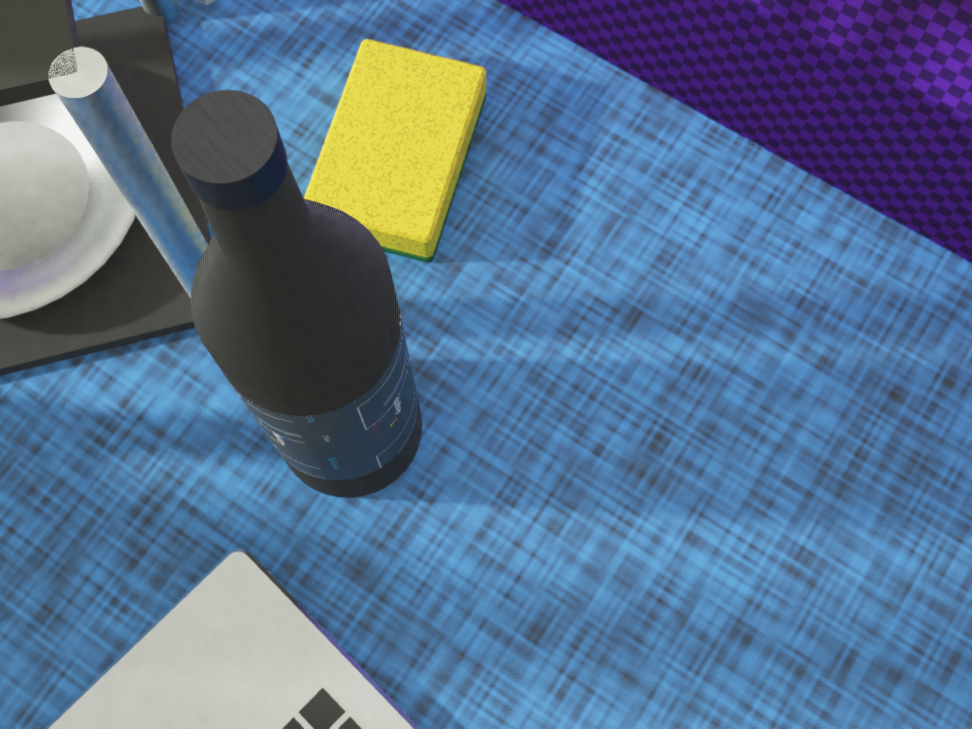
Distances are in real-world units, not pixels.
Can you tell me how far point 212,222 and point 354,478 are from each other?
0.756 feet

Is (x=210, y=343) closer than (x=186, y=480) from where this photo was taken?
Yes

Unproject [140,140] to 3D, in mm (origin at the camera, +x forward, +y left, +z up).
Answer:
(446, 132, 86)

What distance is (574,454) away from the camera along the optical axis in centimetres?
60.8

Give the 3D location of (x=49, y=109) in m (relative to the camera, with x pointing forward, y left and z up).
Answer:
(0.657, 0.246, 0.144)

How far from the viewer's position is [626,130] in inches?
26.38

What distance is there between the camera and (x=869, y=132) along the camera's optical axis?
85.3cm

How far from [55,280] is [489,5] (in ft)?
0.977

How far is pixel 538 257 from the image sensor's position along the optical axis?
645 millimetres

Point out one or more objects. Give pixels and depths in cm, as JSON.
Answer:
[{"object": "bottle", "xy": [296, 306], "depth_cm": 39.7}]

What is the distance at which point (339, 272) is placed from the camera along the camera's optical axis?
40.4 centimetres

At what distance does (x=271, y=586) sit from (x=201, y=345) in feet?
0.459

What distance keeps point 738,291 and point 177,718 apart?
363 mm

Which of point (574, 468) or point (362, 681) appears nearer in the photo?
point (362, 681)

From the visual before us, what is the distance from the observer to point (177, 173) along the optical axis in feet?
2.143

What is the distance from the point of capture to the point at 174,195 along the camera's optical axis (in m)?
0.492

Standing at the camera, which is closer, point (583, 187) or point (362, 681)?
point (362, 681)

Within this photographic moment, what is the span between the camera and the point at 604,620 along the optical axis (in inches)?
22.86
